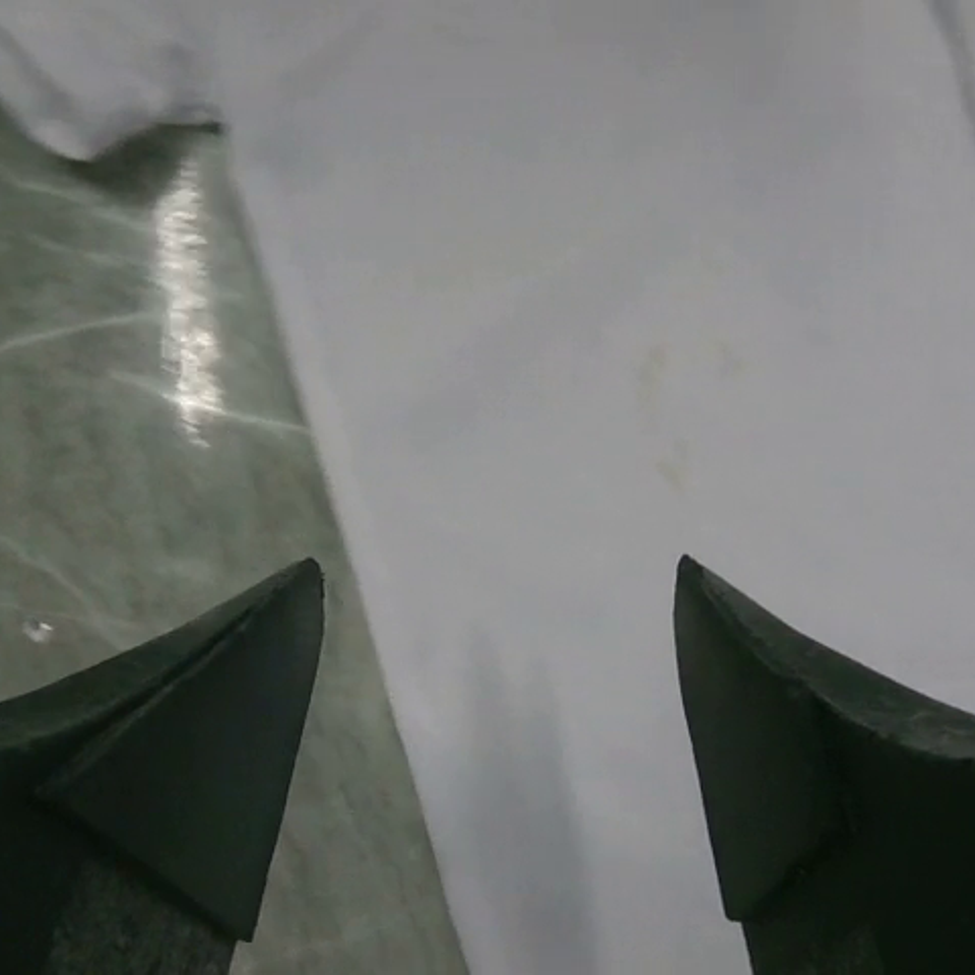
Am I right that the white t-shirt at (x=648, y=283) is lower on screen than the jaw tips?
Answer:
No.
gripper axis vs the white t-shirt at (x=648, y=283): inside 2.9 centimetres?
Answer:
no
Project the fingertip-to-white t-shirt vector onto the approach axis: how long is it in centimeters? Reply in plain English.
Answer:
The white t-shirt: 14.5 centimetres.
